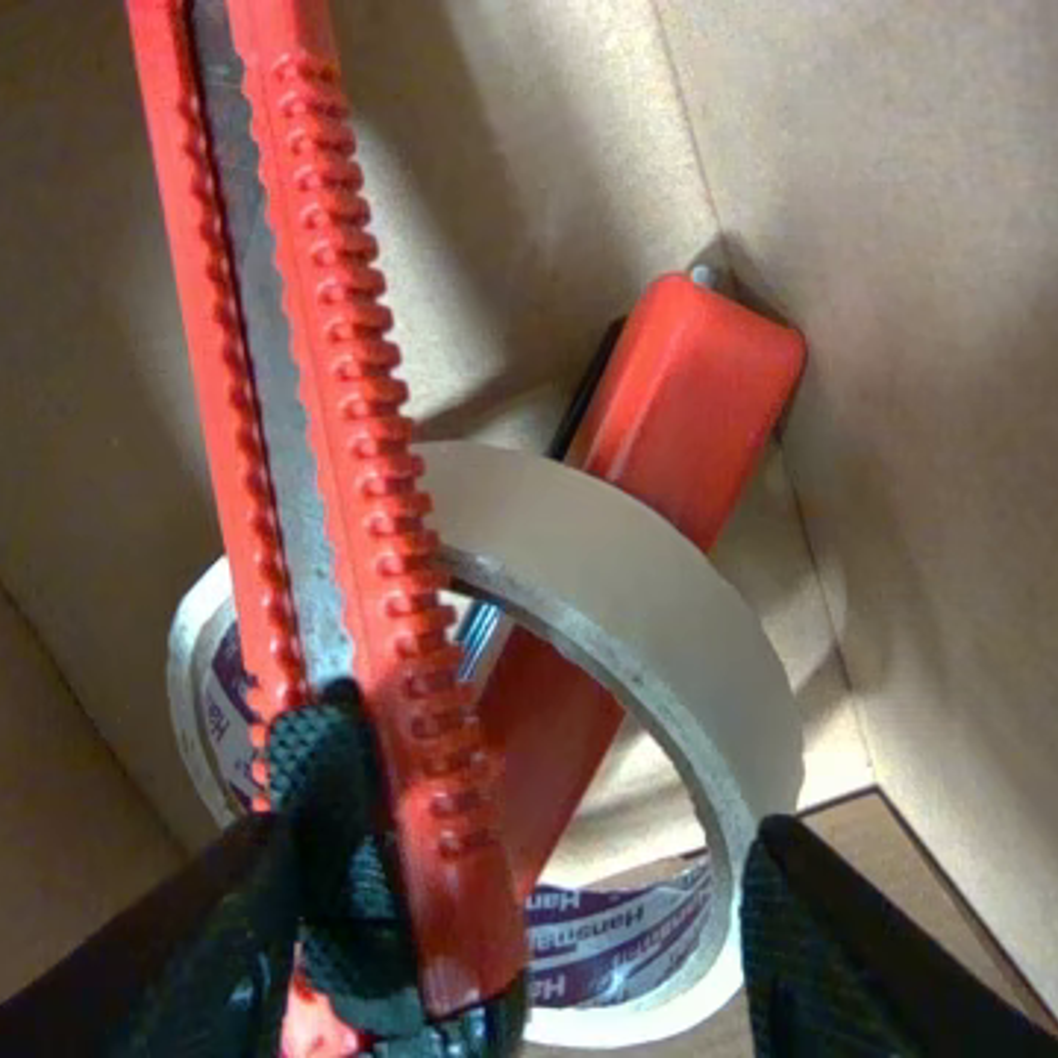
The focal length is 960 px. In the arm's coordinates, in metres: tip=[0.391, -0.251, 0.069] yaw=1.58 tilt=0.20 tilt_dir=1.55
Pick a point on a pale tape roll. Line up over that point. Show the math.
Pale tape roll: at (559, 548)
Spot straight below the gripper: (506, 865)
Offset right in the image ≈ 0.009 m
Offset up in the image ≈ 0.027 m
Image right, in the arm's axes = (cos(yaw), sin(yaw)) = (cos(1.58), sin(1.58)) = (-0.009, 1.000)
Image up, in the arm's axes = (-sin(yaw), cos(yaw)) = (-1.000, -0.009)
Move = offset right · image right + offset up · image up = 0.009 · (-0.009, 1.000) + 0.027 · (-1.000, -0.009) = (-0.027, 0.009) m
Target = tip + move = (0.391, -0.251) + (-0.027, 0.009) = (0.364, -0.242) m
Distance to move = √((-0.027)² + 0.009²) = 0.028 m
Lined up before the move (within 0.02 m)? 0.028 ≥ 0.02, so no
